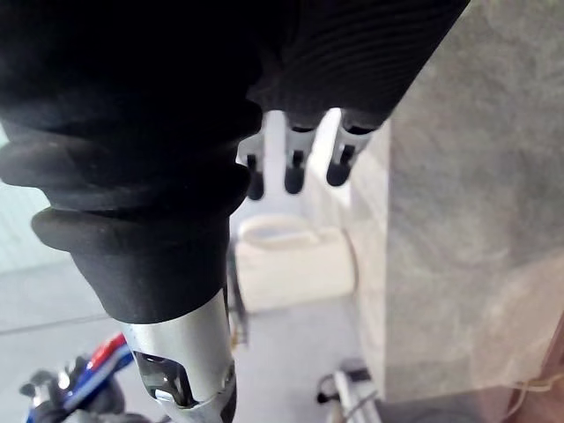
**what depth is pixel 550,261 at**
Around 226 mm

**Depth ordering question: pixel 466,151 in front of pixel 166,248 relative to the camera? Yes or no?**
No

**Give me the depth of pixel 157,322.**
Around 72 mm

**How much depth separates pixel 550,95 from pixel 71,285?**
Around 883 mm

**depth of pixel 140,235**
Around 55 mm

